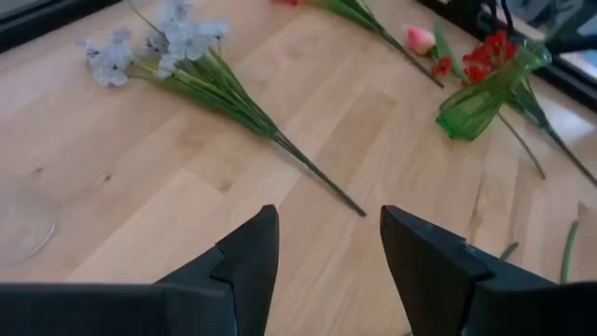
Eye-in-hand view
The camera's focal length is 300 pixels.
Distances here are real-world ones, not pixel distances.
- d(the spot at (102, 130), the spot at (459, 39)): 572 mm
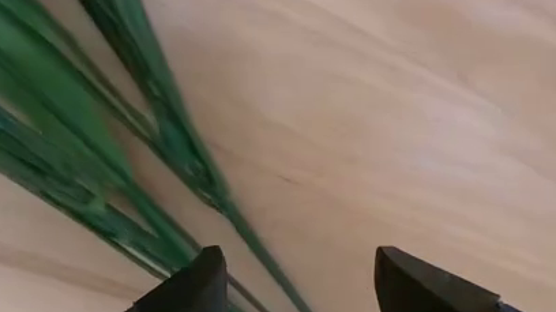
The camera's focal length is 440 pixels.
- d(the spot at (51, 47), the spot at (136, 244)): 59 mm
